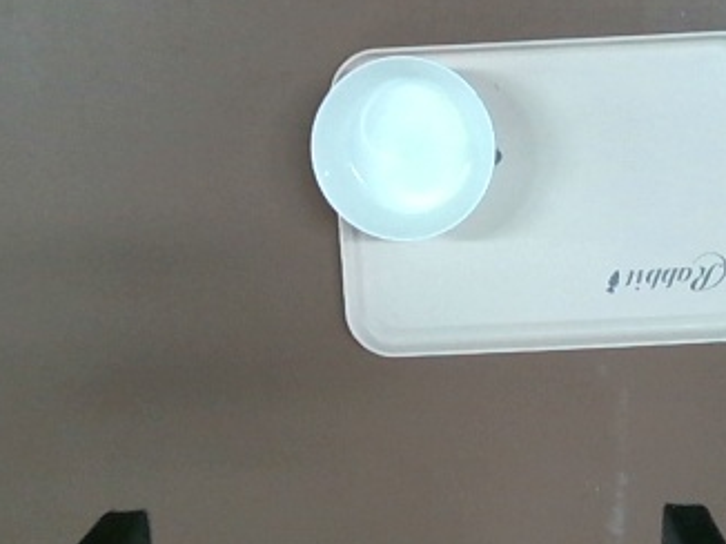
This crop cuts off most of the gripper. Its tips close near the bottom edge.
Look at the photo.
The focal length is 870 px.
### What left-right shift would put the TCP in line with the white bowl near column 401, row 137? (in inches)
1.3 inches left

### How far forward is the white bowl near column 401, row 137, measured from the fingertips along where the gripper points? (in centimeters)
43.5 centimeters

